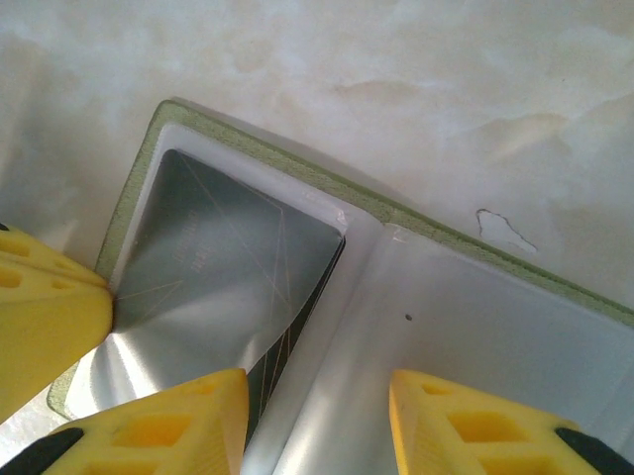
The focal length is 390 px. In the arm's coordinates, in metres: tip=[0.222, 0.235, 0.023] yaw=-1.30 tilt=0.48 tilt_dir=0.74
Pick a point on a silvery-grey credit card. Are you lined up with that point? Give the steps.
Silvery-grey credit card: at (218, 268)
Going straight down, the gripper lands at: (330, 369)
Gap right in the image: about -0.032 m
Gap up in the image: about 0.028 m
Image right, in the arm's axes = (cos(yaw), sin(yaw)) = (cos(-1.30), sin(-1.30)) = (0.267, -0.964)
Image up, in the arm's axes = (-sin(yaw), cos(yaw)) = (0.964, 0.267)
Move = gap right * image right + gap up * image up = -0.032 * (0.267, -0.964) + 0.028 * (0.964, 0.267) = (0.018, 0.038) m
Goal = tip + move = (0.222, 0.235) + (0.018, 0.038) = (0.240, 0.273) m
Distance to move = sqrt(0.018^2 + 0.038^2) = 0.042 m
Lined up (within 0.02 m)? 0.042 >= 0.02, so no
